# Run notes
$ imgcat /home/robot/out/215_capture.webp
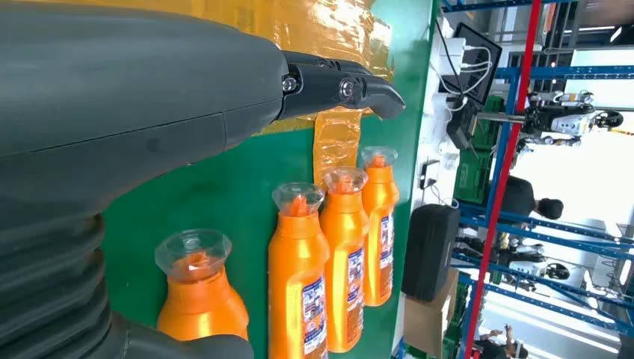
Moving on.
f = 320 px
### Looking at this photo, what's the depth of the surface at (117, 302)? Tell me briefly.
The camera is 21.6 cm from the surface at (117, 302).

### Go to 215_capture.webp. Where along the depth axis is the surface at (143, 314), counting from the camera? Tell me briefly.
That's 23.7 cm.

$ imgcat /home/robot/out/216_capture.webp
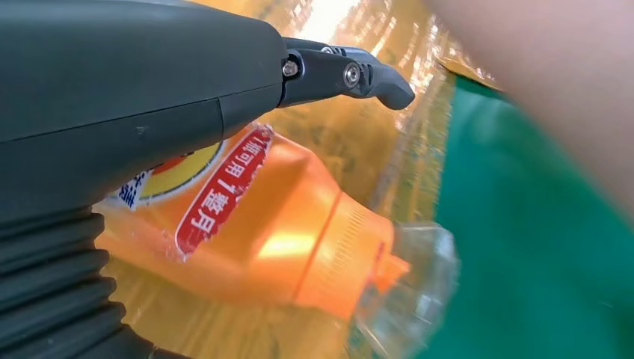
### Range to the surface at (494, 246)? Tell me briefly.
About 18.3 cm from the camera.

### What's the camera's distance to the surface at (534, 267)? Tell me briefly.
I'd estimate 18.3 cm.

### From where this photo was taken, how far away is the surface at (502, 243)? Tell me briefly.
It's 18.5 cm away.

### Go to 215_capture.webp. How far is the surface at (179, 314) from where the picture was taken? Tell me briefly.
Depth: 23.6 cm.

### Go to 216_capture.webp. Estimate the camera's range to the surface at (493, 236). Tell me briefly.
It's 18.6 cm away.

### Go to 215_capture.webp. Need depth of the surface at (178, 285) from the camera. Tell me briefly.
Depth: 23.2 cm.

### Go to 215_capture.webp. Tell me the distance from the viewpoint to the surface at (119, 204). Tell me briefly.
The camera is 20.5 cm from the surface at (119, 204).

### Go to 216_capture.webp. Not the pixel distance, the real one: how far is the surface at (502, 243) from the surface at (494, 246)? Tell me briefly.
roughly 0.7 cm

